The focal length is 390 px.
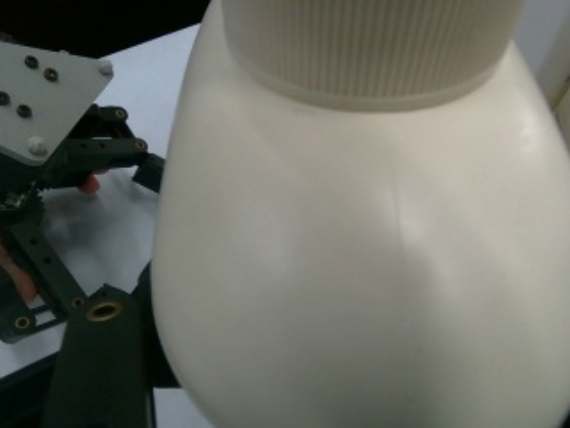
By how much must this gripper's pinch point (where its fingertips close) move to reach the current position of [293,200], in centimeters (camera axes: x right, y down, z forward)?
(-1.1, -0.8, -5.2)

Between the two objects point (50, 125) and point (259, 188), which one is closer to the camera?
point (259, 188)

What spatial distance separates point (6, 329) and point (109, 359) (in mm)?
125

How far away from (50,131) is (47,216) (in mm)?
141

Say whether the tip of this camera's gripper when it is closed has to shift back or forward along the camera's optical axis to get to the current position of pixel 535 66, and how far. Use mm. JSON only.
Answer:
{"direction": "forward", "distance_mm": 64}

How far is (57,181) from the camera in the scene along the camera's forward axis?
20.2 cm

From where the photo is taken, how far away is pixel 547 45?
16.7 cm

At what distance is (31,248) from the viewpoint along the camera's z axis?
0.17 meters

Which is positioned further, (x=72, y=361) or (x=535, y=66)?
(x=535, y=66)

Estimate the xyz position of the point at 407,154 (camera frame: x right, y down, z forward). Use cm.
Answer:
(1.9, -1.0, 6.1)

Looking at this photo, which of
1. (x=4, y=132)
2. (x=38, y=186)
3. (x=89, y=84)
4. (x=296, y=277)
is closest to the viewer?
(x=296, y=277)

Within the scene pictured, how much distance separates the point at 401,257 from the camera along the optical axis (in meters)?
0.06

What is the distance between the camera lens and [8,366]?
20.8 centimetres

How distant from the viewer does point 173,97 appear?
1.075 ft

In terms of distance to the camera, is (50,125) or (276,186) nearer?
(276,186)

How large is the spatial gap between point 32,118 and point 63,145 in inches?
2.48

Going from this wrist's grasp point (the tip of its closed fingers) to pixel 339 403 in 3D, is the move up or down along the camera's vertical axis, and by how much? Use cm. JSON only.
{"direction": "down", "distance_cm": 2.1}

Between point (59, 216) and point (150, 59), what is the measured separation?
17.5 centimetres

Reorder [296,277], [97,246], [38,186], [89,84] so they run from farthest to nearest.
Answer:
1. [97,246]
2. [38,186]
3. [89,84]
4. [296,277]

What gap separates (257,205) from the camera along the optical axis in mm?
61

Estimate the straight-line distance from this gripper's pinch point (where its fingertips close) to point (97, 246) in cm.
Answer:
18.9

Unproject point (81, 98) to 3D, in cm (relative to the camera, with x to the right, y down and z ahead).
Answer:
(-8.3, -4.7, 15.8)

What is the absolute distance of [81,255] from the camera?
24.5cm

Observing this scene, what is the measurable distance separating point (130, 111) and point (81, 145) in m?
0.12

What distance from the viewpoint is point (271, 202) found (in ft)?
0.20

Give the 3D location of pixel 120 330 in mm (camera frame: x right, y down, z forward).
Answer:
(-31, 22, 74)

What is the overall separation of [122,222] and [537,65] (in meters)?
0.25
